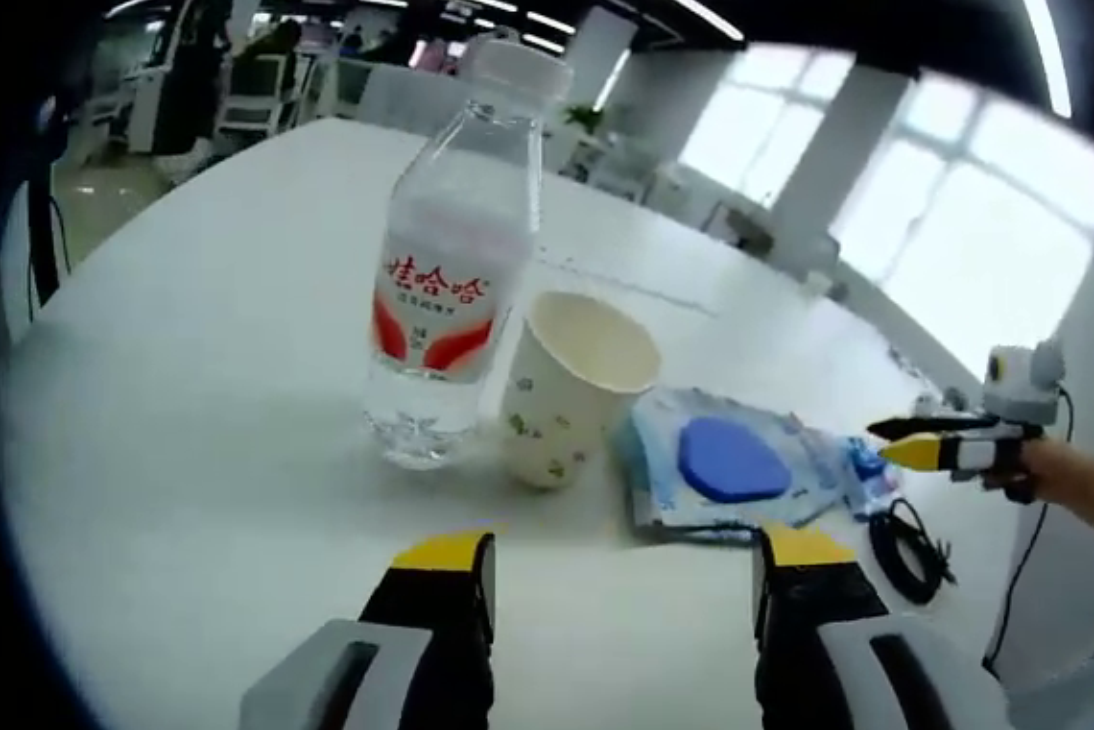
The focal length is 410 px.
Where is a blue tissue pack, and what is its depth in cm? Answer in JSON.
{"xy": [716, 465], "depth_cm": 25.8}
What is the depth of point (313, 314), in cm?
21.4
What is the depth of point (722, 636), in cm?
16.5
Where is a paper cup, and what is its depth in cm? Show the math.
Location: (584, 358)
Edge pixels: (531, 483), (610, 305)
Apparent span = √((610 − 531)² + (483 − 305)²) = 195 px
Physical span ≈ 9.8 cm
Distance from the camera = focal length × physical span / apparent span = 410 × 9.8 / 195 = 20.6 cm
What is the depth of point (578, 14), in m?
3.99
